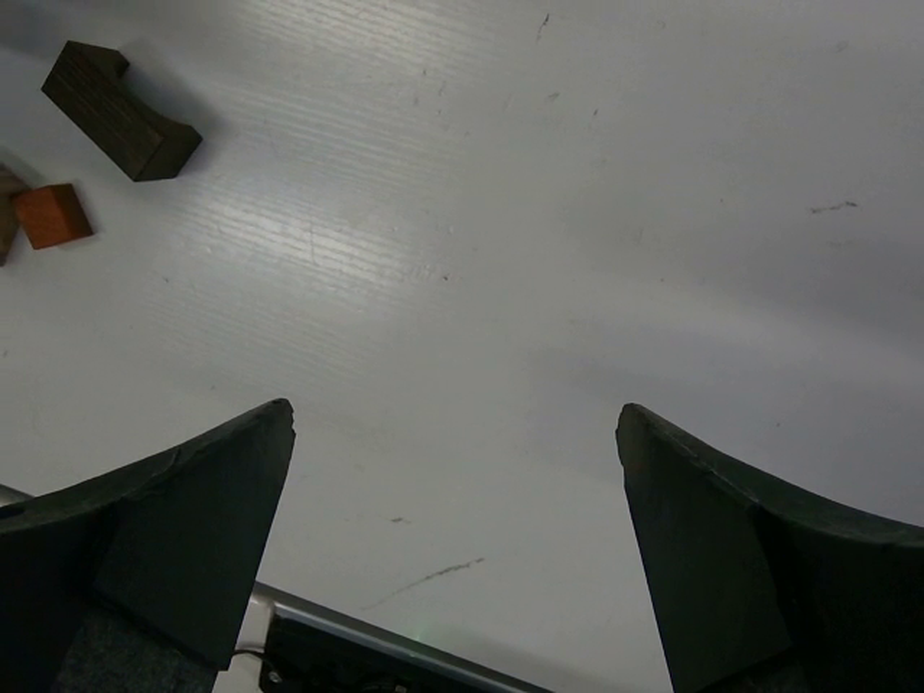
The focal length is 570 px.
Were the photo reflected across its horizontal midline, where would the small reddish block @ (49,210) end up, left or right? left
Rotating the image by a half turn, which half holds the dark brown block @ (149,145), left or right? right
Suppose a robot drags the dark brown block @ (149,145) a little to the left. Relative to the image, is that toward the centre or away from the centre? away from the centre
